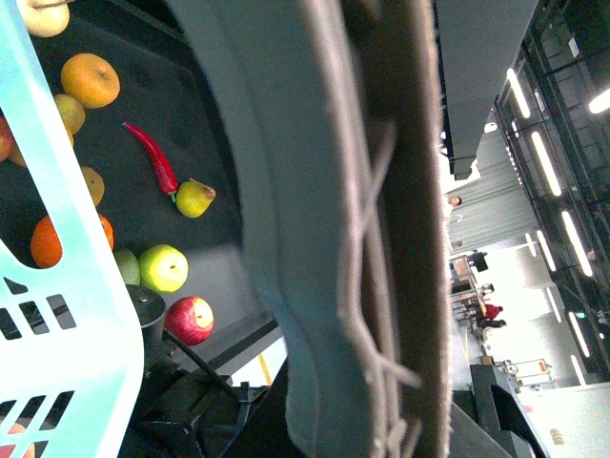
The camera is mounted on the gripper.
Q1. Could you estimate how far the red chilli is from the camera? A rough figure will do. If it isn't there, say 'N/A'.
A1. Around 708 mm

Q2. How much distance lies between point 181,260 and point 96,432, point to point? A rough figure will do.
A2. Around 453 mm

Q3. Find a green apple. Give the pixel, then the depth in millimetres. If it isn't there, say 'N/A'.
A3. 165,268, 592 mm

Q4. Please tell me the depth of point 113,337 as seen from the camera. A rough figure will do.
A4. Around 216 mm

